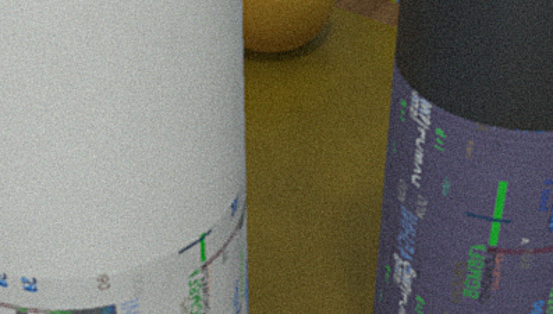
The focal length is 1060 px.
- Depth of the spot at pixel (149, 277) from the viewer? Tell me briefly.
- About 10.1 in from the camera.
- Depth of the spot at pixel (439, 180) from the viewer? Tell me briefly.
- About 12.7 in from the camera.
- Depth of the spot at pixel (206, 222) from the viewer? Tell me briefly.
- About 10.3 in from the camera.
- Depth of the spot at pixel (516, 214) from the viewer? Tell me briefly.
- About 12.5 in from the camera.
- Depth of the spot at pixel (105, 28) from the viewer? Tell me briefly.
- About 8.3 in from the camera.
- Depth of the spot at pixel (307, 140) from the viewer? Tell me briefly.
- About 21.5 in from the camera.
